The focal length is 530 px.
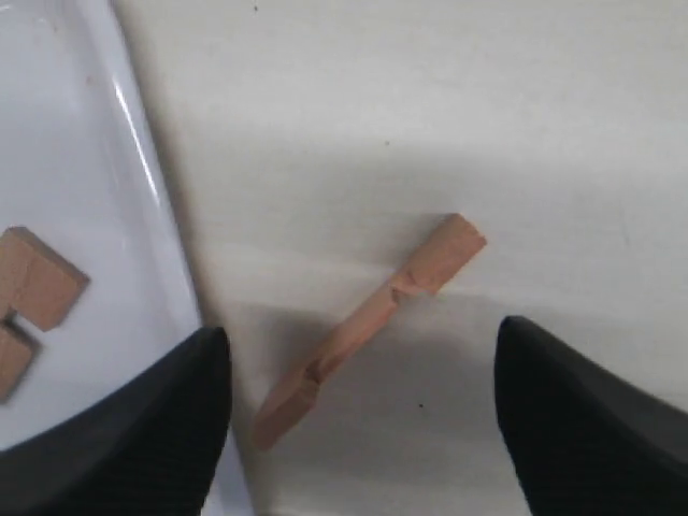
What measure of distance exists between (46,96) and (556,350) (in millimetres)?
143

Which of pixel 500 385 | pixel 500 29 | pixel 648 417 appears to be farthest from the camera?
pixel 500 29

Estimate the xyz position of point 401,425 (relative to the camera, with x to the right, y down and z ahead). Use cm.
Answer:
(1.7, 5.3, 15.2)

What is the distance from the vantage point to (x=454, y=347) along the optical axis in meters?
0.148

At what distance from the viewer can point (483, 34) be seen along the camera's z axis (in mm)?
138

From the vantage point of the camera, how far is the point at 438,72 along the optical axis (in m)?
0.140

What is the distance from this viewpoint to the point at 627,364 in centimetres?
14.4

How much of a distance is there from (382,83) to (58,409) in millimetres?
133

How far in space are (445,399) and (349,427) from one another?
0.094 ft

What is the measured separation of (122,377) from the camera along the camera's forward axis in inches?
6.10

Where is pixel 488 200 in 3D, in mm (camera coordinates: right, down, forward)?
(39, -10, 142)

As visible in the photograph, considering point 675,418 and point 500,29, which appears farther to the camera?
point 500,29

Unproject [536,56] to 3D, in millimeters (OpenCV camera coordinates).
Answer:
(50, -46, 137)

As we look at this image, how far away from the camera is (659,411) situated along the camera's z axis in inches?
3.03

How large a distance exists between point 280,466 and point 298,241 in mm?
67

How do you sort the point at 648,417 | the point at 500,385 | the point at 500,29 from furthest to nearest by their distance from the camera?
the point at 500,29 → the point at 500,385 → the point at 648,417

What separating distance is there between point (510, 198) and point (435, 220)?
0.067 feet

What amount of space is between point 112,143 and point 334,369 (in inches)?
3.37

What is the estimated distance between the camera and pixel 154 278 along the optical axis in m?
0.149

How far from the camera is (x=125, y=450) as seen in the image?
0.067m

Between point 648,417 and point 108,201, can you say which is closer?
point 648,417

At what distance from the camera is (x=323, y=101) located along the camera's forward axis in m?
0.143

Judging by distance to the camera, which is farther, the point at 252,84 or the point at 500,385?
the point at 252,84
